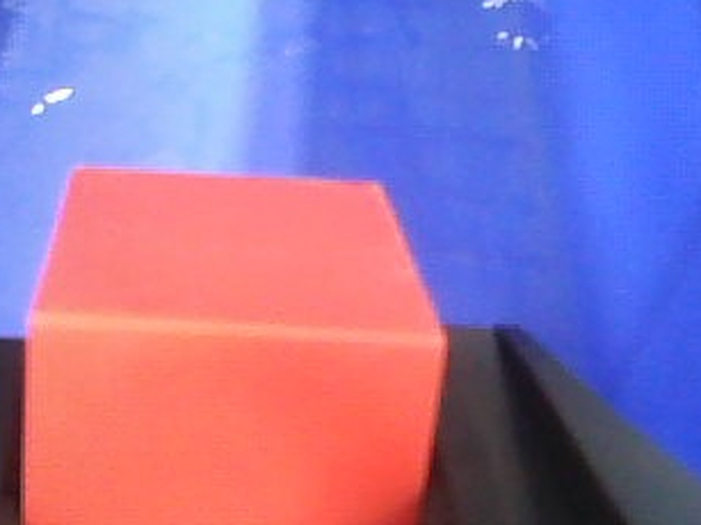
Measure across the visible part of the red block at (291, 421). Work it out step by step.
True span ≈ 3.4 cm
Edges: (24, 409), (437, 429)
Span in pixels = √((437 - 24)² + (429 - 409)²) = 413 px
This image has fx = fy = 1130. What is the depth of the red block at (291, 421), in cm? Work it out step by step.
Distance = focal length · true span / span in pixels = 1130 · 3.4 / 413 = 9.3 cm
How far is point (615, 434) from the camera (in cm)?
8.9
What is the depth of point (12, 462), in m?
0.09
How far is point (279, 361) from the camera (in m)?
0.09
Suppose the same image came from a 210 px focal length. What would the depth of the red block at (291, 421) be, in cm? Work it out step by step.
Distance = focal length · true span / span in pixels = 210 · 3.4 / 413 = 1.7 cm
